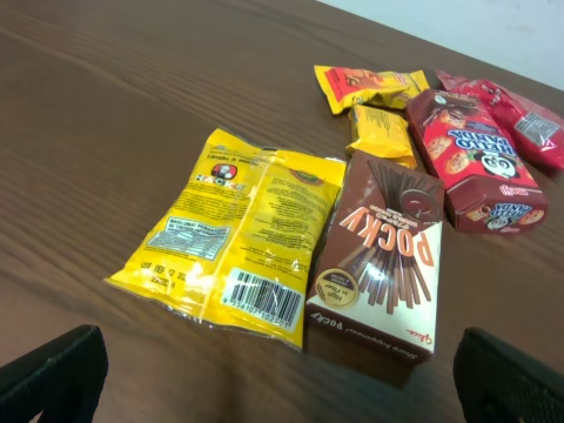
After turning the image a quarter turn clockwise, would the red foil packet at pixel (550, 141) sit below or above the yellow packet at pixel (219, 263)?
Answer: below
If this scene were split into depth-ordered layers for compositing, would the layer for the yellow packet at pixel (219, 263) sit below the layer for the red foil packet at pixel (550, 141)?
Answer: no
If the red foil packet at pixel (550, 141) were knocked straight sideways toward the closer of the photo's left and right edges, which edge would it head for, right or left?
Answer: right
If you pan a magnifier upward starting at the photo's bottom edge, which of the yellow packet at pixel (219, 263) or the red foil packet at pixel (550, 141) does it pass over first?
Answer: the yellow packet
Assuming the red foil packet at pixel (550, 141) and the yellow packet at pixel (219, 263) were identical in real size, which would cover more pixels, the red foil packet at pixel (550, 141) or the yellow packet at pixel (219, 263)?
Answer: the yellow packet
